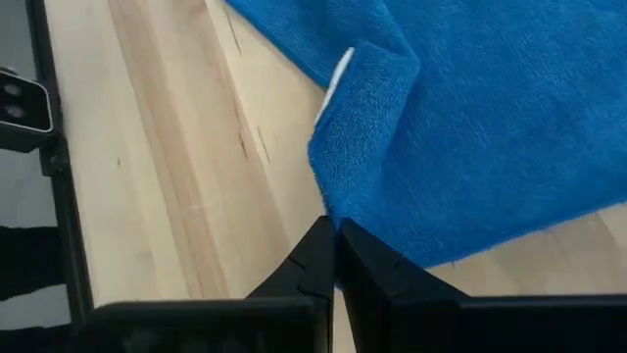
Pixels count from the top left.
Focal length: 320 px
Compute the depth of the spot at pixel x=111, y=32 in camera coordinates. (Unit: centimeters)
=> 24.1 cm
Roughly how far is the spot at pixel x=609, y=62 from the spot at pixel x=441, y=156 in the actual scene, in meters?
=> 0.079 m
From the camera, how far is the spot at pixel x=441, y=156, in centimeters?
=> 14.9 cm
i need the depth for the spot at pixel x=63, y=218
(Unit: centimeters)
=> 22.2 cm
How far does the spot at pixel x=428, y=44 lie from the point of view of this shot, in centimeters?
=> 16.0 cm
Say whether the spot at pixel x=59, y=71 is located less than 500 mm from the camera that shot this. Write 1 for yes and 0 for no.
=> 1
